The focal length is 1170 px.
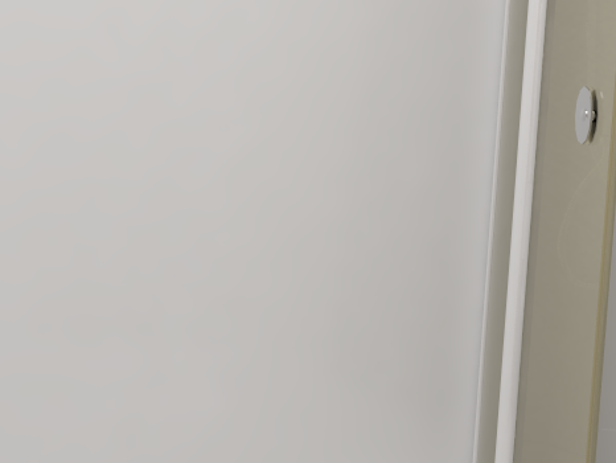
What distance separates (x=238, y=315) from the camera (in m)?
2.67

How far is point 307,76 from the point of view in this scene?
266cm

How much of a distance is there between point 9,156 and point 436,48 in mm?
983

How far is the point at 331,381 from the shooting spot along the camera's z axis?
2.70m

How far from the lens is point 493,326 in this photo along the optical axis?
2.55 metres

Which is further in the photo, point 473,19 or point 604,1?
point 473,19

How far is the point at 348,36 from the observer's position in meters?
2.67

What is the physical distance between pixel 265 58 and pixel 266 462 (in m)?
0.92

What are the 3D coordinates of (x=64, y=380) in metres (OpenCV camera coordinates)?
(-0.54, 0.33, 2.63)

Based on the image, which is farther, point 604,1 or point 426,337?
point 426,337

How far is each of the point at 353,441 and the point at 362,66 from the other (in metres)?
0.86

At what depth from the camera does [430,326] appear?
2724mm

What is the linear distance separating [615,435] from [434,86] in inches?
37.0

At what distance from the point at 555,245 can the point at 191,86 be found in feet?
2.94

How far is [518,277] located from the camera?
93.1 inches

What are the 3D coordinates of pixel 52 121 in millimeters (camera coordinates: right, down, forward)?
(-555, -240, 2601)

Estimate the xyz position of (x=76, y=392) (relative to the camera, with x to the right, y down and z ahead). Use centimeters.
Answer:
(-51, 36, 263)

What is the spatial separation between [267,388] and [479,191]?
0.67m

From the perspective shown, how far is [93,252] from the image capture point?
2.62m

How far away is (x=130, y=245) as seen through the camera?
2633 mm
